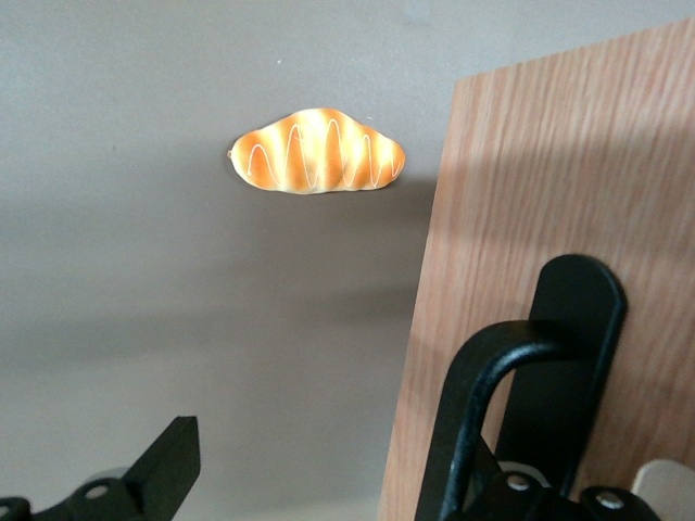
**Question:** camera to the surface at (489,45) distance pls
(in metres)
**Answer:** 0.356

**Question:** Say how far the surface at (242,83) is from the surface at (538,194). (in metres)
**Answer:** 0.251

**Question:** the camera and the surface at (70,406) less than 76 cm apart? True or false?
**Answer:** true

